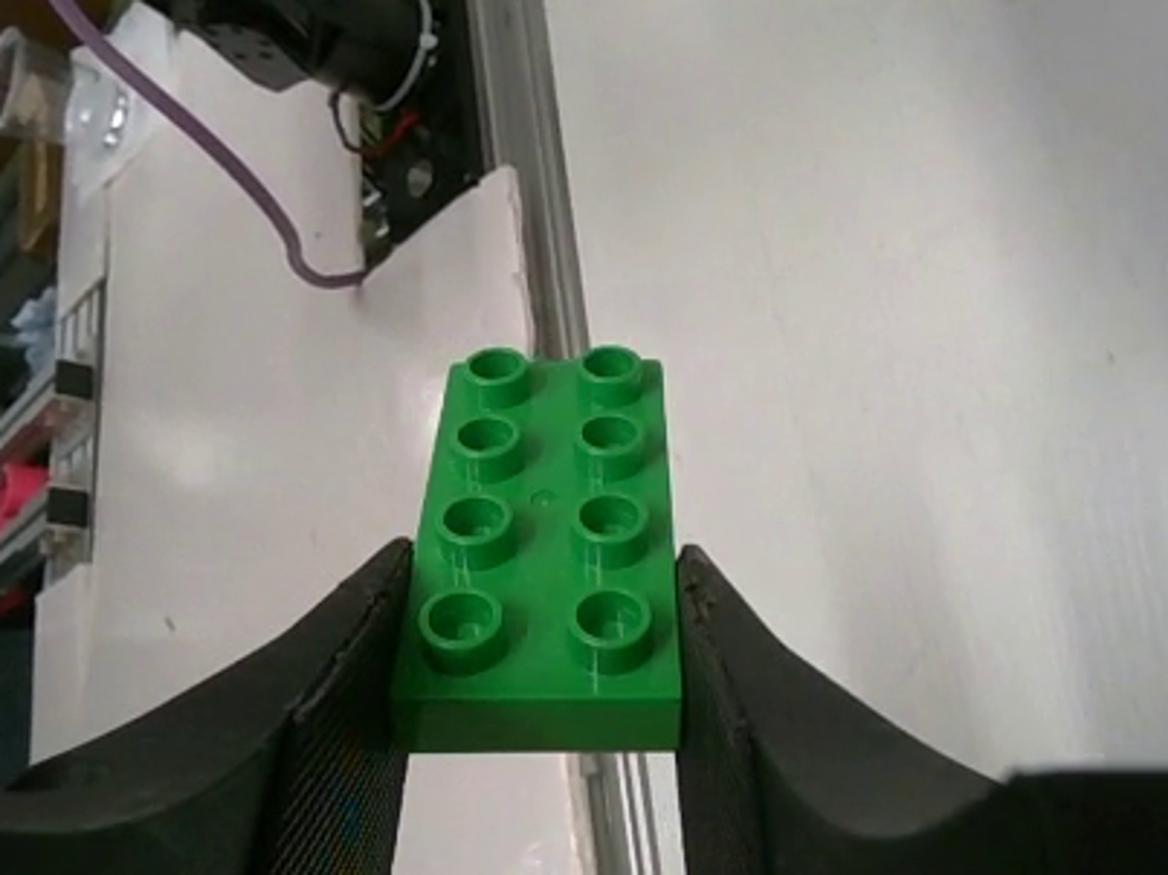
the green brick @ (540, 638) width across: 3.1 centimeters.
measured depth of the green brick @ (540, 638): 12.6 centimeters.
